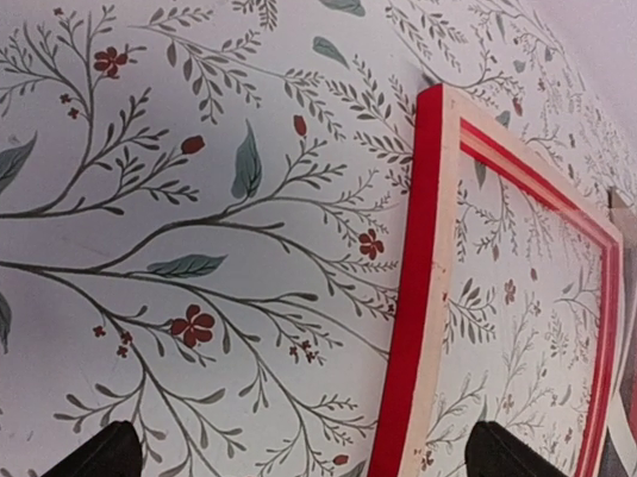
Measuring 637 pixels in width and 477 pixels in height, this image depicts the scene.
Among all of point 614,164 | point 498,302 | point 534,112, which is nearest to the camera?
point 498,302

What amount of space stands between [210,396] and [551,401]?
290mm

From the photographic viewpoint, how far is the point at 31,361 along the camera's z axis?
108 mm

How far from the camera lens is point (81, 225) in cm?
12.3

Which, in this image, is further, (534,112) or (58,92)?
(534,112)

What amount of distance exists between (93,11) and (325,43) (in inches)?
4.37

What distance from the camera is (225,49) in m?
0.158

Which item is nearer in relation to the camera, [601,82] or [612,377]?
[612,377]

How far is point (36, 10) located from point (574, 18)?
517 mm

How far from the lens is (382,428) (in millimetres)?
179

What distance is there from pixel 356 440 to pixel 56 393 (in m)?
0.132

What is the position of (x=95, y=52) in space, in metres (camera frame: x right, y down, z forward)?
(-0.084, -0.072, 0.128)

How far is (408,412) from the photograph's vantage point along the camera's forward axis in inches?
6.82

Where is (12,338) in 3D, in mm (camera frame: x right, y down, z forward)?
(-101, 33, 105)

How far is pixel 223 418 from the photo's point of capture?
0.468 ft

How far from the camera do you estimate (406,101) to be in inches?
8.45

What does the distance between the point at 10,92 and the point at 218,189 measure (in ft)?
0.294

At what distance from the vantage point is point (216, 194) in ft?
0.496

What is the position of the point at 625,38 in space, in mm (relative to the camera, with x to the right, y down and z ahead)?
(382, -247, 362)

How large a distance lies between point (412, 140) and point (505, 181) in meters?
0.096

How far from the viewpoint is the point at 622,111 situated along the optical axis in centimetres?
48.0

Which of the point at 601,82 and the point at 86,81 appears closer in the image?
the point at 86,81

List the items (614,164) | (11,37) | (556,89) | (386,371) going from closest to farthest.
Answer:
(11,37)
(386,371)
(556,89)
(614,164)
